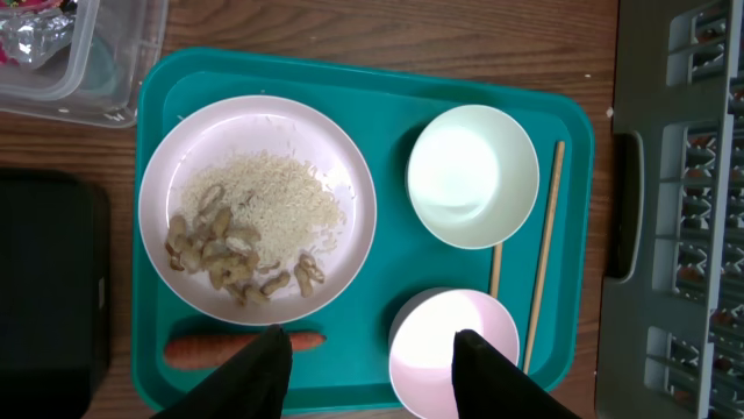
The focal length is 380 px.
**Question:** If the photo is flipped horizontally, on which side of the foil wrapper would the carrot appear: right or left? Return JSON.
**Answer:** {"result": "left"}

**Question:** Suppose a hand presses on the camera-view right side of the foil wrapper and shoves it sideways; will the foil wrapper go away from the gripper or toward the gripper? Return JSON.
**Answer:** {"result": "away from the gripper"}

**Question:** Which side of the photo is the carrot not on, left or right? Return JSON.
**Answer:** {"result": "right"}

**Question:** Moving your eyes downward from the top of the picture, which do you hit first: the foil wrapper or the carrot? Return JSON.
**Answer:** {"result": "the foil wrapper"}

